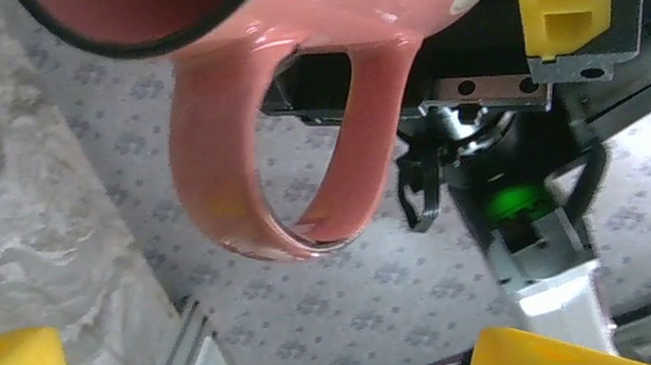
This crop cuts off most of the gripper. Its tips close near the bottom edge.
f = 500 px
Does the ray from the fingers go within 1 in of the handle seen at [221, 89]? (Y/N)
N

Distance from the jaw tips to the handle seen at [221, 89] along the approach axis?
about 0.009 m

